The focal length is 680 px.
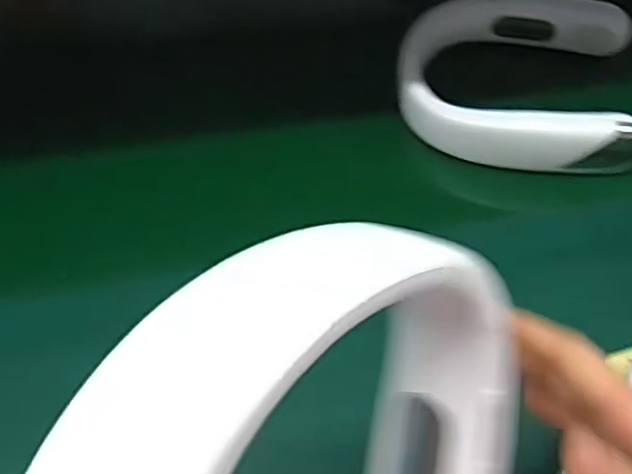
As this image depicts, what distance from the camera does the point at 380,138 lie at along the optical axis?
0.571 meters

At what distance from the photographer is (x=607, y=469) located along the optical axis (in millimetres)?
214

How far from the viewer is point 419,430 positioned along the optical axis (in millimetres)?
275

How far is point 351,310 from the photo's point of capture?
17.0 cm

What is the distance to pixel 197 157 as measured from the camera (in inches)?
23.44

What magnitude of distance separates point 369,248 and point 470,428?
0.356ft

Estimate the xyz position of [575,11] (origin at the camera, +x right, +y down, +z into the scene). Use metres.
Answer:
(0.236, -0.203, 0.575)

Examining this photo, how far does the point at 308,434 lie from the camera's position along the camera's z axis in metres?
0.375

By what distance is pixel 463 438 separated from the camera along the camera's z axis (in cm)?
26.3

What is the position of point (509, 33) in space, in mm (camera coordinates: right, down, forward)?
(182, -190, 606)

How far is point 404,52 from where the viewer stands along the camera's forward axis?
0.576m

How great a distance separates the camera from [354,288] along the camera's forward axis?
17.5 cm

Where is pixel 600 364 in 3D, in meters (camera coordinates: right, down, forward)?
(0.113, 0.050, 0.259)

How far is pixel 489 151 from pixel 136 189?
0.961 feet
